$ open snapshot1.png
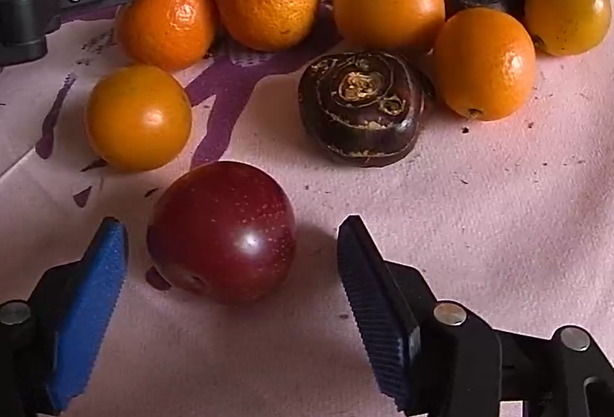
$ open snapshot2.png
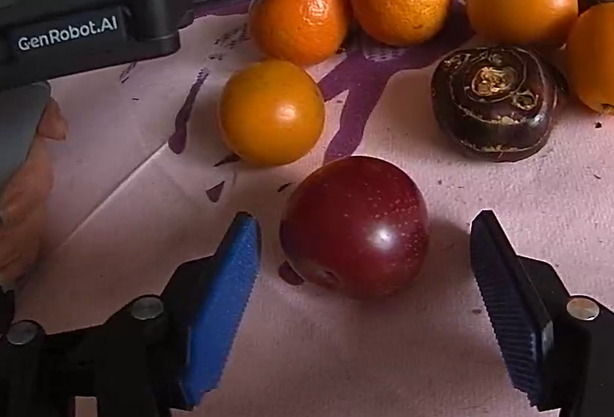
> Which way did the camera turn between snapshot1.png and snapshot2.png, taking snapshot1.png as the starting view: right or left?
Left
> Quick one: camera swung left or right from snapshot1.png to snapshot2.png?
Left
